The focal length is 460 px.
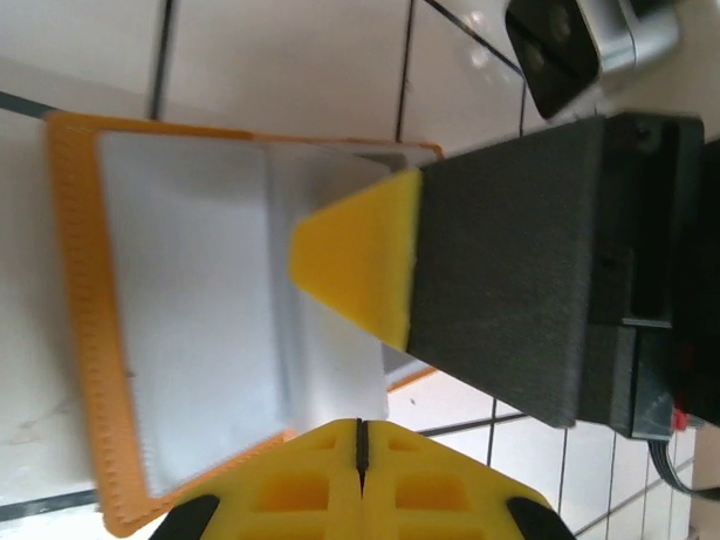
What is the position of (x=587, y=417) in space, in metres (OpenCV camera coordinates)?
(0.046, 0.030, 0.093)

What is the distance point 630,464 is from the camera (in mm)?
423

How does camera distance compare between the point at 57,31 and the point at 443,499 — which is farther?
the point at 57,31

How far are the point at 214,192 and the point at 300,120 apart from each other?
48mm

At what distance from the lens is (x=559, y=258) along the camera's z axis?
0.279 ft

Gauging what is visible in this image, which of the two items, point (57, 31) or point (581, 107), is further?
point (581, 107)

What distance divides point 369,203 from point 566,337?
46 millimetres

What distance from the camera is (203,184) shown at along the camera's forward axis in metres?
0.135

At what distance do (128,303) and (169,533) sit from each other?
8.0cm

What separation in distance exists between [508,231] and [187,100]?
10.5 centimetres

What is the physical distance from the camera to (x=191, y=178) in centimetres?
13.3

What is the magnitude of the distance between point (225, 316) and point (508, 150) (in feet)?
0.312

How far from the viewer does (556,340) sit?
3.34 inches

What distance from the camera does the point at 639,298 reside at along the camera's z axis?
97 mm

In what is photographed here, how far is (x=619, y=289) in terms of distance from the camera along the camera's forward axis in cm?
9.2

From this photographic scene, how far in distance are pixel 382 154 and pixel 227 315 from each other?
0.088 metres

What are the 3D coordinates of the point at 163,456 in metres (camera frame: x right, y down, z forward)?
(-0.056, 0.053, 0.130)

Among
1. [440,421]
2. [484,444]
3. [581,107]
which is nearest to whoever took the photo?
[581,107]

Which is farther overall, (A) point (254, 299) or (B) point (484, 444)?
(B) point (484, 444)

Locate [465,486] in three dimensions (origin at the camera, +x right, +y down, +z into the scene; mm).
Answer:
(15, 32, 68)

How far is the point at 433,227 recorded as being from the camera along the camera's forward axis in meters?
0.089

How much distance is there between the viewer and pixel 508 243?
3.41 inches

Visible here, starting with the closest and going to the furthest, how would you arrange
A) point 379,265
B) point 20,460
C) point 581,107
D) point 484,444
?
point 379,265 → point 20,460 → point 581,107 → point 484,444
